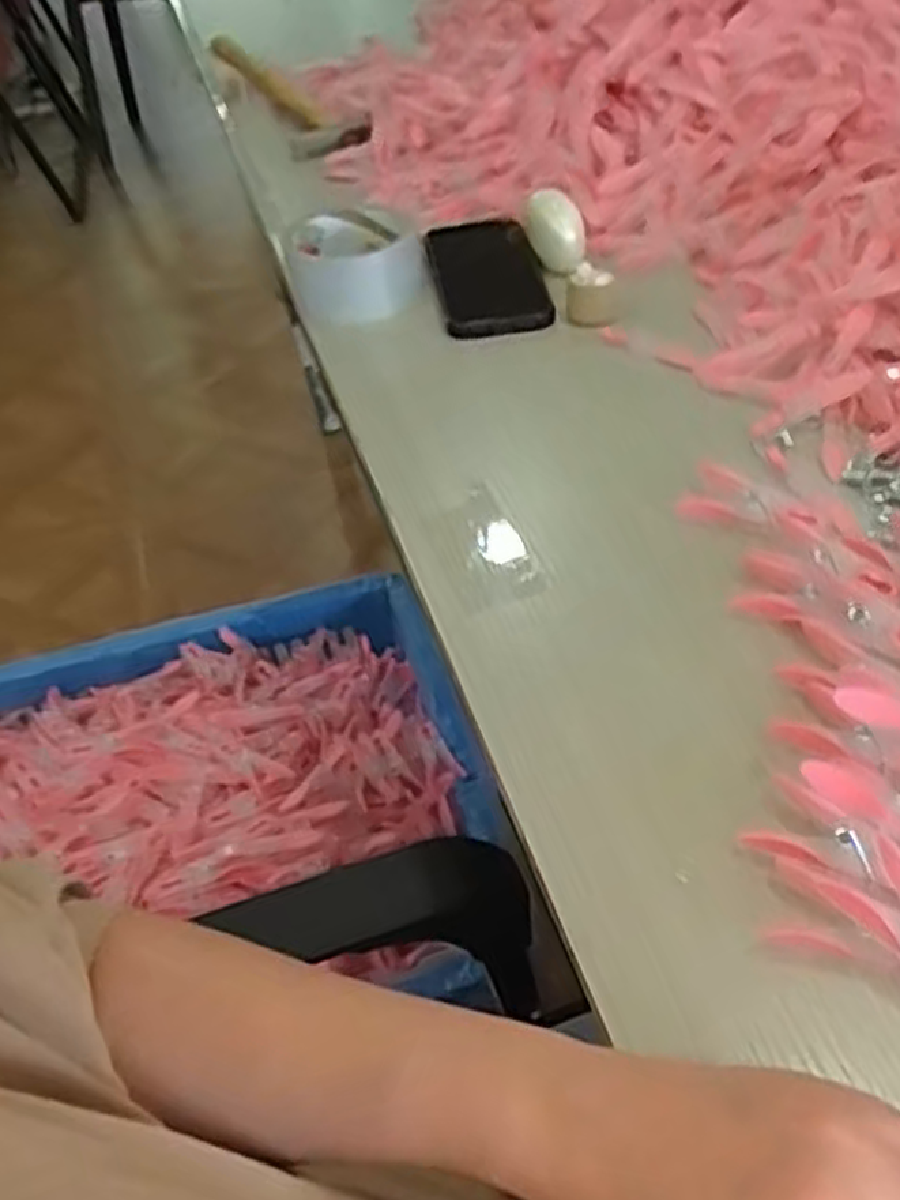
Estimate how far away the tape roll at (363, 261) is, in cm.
68.8
